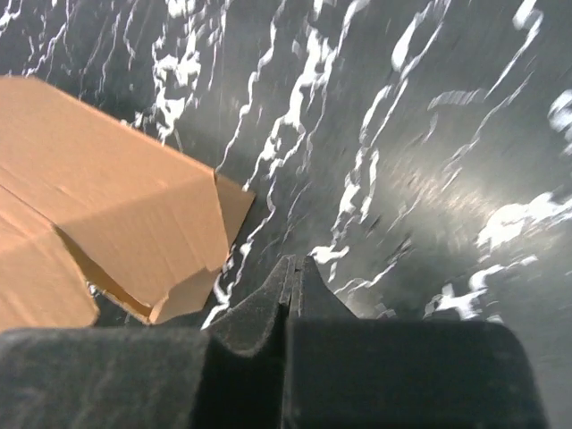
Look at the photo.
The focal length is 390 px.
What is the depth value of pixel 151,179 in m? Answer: approx. 0.188 meters
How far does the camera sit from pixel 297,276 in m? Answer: approx. 0.116 meters
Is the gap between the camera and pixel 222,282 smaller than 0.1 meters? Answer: no
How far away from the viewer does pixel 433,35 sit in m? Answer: approx. 0.231 meters
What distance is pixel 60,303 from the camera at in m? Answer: approx. 0.153 meters
